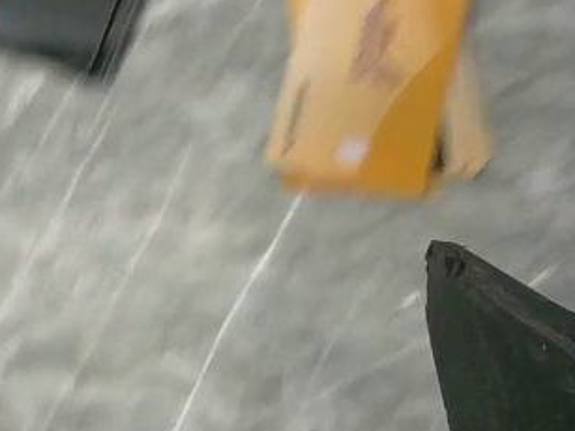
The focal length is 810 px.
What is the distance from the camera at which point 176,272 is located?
286mm

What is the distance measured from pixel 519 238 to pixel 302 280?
7.3 centimetres

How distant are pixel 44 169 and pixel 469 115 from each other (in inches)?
6.00

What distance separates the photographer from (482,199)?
277mm

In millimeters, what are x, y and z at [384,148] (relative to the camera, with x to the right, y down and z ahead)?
(32, -22, 273)

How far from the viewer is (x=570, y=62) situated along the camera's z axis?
0.28 meters

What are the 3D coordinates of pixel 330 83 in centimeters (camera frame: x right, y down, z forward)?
(1.4, -4.5, 27.7)

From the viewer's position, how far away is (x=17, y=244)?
0.961ft

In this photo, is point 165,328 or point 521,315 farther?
point 165,328

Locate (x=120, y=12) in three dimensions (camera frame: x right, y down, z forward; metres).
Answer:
(-0.061, -0.074, 0.288)

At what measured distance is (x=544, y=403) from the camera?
0.10m

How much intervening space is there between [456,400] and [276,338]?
0.488 ft

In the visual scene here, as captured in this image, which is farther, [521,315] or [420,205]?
[420,205]

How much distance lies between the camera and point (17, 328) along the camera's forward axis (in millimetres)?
290

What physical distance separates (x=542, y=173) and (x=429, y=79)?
48mm

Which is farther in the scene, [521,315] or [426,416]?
[426,416]

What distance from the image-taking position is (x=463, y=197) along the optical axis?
0.28 metres

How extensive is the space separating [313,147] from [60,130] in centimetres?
9.5

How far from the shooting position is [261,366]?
280mm

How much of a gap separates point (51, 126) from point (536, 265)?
17.7 centimetres

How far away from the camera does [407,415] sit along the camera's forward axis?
0.27m
